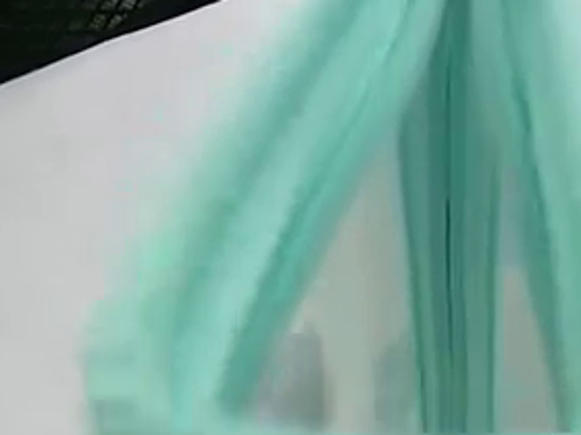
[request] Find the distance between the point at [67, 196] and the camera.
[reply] ~39.8 cm
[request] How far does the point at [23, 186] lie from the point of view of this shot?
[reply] ~40.9 cm
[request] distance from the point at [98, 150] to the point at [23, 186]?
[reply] ~3.4 cm
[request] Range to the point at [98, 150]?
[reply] ~41.7 cm
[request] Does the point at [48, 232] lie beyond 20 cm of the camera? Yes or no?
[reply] yes
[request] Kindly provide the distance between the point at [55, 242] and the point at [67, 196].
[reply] ~2.7 cm
